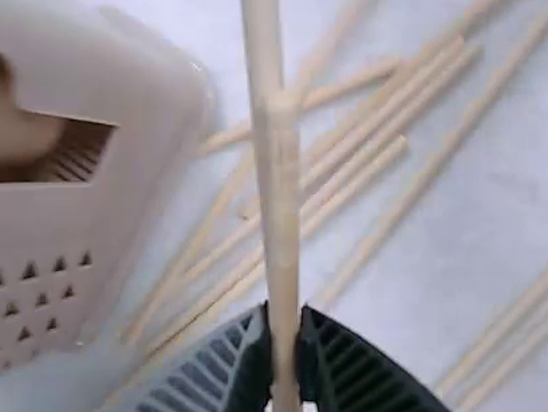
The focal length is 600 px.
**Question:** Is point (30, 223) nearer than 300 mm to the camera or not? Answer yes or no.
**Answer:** yes

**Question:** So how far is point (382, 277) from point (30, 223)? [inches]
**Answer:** 5.2 in

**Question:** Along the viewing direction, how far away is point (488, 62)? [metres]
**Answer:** 0.223 m

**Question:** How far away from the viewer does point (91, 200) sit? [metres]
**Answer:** 0.217 m

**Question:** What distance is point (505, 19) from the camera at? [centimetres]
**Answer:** 21.9 cm

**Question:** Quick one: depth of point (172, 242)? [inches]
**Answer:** 10.4 in

